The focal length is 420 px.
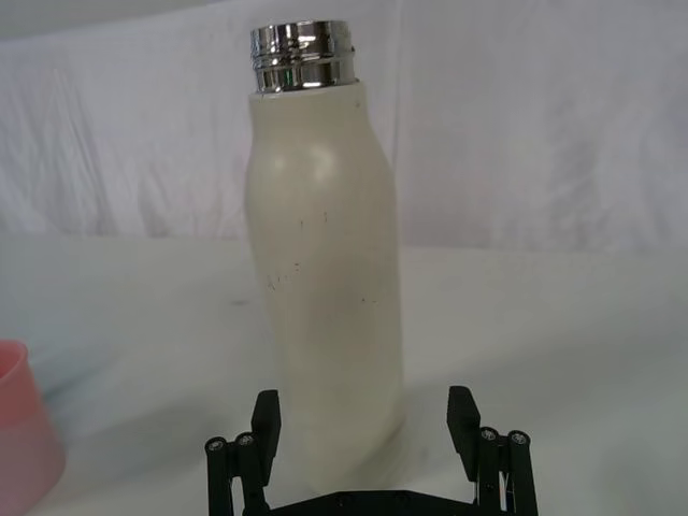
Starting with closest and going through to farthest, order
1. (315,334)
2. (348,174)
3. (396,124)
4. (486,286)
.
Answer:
(348,174), (315,334), (486,286), (396,124)

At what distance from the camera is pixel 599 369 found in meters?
0.302

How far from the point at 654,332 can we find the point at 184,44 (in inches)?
25.09

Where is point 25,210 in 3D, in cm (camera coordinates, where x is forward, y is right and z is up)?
(79.6, -61.3, 10.4)

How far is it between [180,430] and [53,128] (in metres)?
0.657

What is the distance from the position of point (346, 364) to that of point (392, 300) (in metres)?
0.035

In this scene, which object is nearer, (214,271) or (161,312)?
(161,312)

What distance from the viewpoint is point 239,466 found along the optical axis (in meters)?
0.145

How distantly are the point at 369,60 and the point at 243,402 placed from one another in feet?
1.362

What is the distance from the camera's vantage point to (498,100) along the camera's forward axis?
489mm

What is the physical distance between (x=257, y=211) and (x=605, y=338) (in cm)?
30.3

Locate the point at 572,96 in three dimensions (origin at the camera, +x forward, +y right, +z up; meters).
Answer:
(0.467, 0.250, 0.188)

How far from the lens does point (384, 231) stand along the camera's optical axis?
17.5cm

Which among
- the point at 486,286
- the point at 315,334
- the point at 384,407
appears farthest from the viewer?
the point at 486,286

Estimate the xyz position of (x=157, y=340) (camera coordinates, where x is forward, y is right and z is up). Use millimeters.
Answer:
(399, -180, -71)

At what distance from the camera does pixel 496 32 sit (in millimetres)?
463

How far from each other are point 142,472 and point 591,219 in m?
0.527

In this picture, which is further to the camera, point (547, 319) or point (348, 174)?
point (547, 319)

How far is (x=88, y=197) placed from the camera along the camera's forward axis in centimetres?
74.0

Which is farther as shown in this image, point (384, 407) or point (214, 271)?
point (214, 271)

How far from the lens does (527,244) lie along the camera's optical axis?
54.6cm

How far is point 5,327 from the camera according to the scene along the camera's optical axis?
0.455 m

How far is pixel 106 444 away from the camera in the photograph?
0.922 feet
